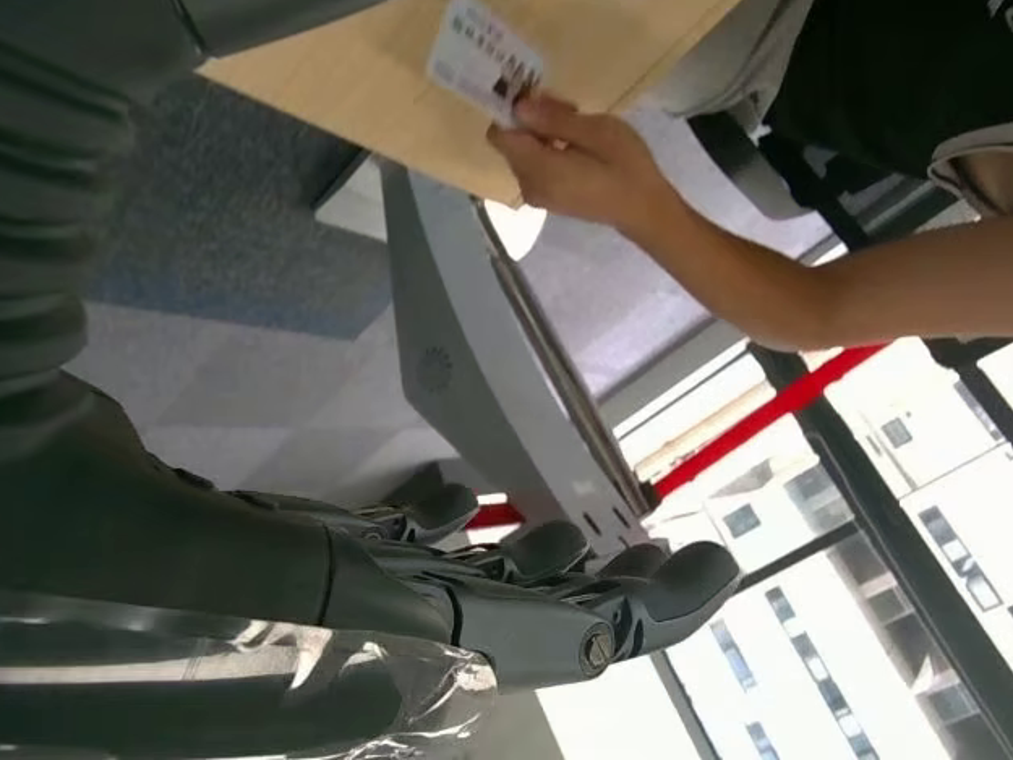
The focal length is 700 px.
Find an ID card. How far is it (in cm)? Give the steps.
Pixel: (483, 60)
Edge pixels: (460, 94), (505, 25)
Size in pixels = √((505 − 460)² + (94 − 25)²) = 82 px
True size ≈ 5.5 cm
Depth = focal length × true size / size in pixels = 700 × 5.5 / 82 = 47.0 cm
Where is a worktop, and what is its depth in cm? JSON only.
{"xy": [357, 86], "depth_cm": 44.1}
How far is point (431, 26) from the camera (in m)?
0.430
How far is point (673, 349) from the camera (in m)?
3.611
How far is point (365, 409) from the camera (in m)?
2.629
